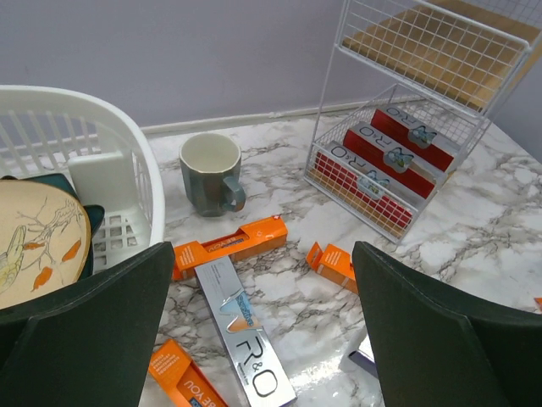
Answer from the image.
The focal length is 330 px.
1. What's the z-distance of pixel (94,309) from the camera? Reply in plain English.
About 0.086 m.
2. Depth estimate for pixel (19,247), please. Reply in plain English.
Depth: 0.375 m.
3. What is the true 3D distance from pixel (157,373) to pixel (429,358)? Reply in plain English.
0.340 m
4. I'm trying to figure out how much farther back pixel (412,249) is than pixel (266,308). Any idea? Reply in plain English.
Roughly 0.088 m farther from the camera.
5. Pick the nearer of pixel (296,365) and pixel (429,358). Reply in plain English.
Pixel (429,358), it seems.
6. Distance of pixel (157,373) from camera < 0.1 m?
No
7. Pixel (266,308) is how far from pixel (296,365)? Reply in plain English.
My estimate is 0.079 m.
